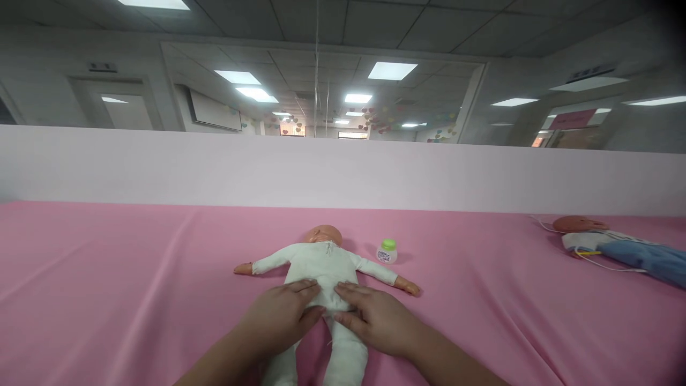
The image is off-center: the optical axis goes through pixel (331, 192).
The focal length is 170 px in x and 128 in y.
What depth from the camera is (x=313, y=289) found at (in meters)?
0.33

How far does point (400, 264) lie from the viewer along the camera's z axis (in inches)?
20.28

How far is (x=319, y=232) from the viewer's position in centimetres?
52.5

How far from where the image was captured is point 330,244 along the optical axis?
18.63 inches

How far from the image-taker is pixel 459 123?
2470mm

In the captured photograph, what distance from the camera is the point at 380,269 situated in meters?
0.45

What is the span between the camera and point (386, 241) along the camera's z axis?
1.638ft

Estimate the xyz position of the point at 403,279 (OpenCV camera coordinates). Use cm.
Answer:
(18.0, 29.0, 42.9)

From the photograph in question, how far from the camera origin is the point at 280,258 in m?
0.44

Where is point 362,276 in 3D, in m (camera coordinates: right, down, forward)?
(0.083, 0.300, 0.458)

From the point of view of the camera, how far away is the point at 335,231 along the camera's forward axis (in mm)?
553

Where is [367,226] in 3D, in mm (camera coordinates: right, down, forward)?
(155, 196, 732)

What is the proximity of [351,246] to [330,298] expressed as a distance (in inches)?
10.81
